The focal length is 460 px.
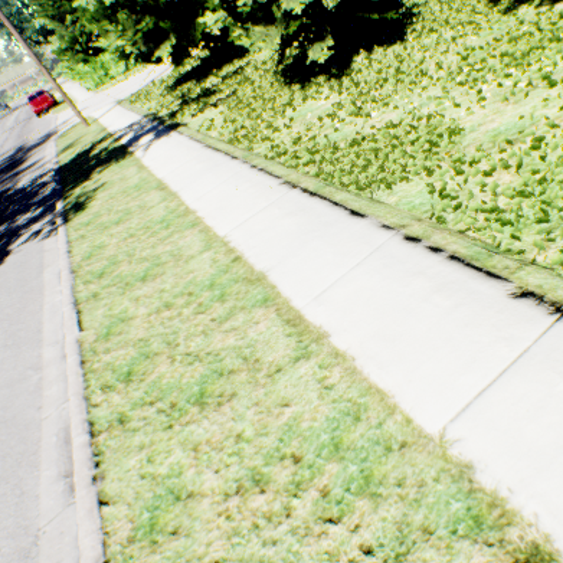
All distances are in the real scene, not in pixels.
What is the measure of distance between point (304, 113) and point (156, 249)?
4084 mm

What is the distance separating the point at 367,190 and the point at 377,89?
3500 millimetres

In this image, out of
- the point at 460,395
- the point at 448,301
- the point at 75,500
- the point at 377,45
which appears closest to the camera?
the point at 460,395

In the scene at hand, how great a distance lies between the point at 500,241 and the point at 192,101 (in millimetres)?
13095

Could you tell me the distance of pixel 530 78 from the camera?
17.7 feet

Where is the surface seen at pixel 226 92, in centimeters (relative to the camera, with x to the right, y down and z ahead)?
(-148, -542, 1328)

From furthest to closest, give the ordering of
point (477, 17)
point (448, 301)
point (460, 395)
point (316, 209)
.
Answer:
1. point (477, 17)
2. point (316, 209)
3. point (448, 301)
4. point (460, 395)

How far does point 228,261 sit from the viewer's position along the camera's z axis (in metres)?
5.34

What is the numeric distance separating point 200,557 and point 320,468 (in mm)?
807

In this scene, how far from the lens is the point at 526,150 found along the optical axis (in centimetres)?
419

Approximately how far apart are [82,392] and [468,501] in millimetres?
3730

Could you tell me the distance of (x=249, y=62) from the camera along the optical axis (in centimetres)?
1613

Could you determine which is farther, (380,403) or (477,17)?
(477,17)

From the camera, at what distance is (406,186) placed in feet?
16.1

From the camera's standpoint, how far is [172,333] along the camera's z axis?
4761mm

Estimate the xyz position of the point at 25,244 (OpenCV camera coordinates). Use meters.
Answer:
(-5.20, -0.82, 10.51)

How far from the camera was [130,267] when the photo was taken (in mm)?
6558

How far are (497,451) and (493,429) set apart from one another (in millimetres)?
124

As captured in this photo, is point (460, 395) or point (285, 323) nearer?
point (460, 395)

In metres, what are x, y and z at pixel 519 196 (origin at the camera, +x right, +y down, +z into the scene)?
(2.13, -0.76, 3.80)

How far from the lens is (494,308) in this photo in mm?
2967

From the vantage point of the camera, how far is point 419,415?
8.85ft

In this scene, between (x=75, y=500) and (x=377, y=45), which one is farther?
(x=377, y=45)
